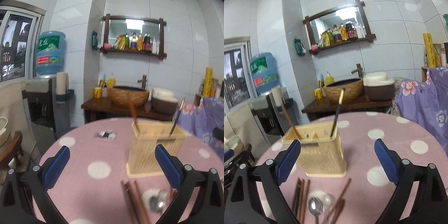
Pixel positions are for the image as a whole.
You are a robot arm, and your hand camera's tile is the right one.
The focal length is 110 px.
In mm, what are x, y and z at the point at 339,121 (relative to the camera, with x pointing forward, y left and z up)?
(606, -22, -53)

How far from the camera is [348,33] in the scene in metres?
0.849

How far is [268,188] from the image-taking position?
0.141 feet

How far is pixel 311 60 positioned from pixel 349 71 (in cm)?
49.0

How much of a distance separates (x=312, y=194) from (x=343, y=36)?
1.236 meters

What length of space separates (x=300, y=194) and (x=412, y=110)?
0.777m

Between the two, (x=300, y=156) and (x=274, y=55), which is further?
(x=274, y=55)

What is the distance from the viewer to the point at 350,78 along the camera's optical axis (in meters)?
1.176

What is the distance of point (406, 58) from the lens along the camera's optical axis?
0.870 meters

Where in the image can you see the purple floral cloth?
[441,107]

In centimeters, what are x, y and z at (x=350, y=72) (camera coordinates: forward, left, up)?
(114.7, -16.2, 45.6)

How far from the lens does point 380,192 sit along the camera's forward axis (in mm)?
195

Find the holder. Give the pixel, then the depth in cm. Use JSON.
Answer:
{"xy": [320, 151], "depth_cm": 23.3}

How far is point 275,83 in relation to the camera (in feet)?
2.996

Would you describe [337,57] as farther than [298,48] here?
Yes

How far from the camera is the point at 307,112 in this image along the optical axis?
3.182ft

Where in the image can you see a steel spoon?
(315, 207)

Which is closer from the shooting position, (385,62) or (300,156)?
(300,156)

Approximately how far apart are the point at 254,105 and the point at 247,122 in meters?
0.203

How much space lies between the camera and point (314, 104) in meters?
1.054
